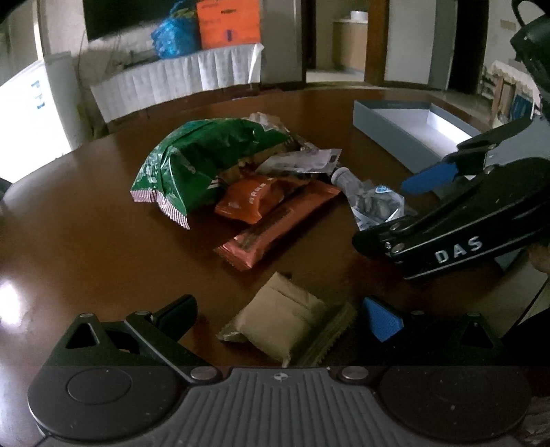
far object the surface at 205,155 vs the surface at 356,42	the surface at 356,42
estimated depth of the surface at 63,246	21 centimetres
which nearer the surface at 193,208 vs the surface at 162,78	the surface at 193,208
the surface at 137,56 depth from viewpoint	144 centimetres
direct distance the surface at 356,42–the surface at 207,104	224 centimetres
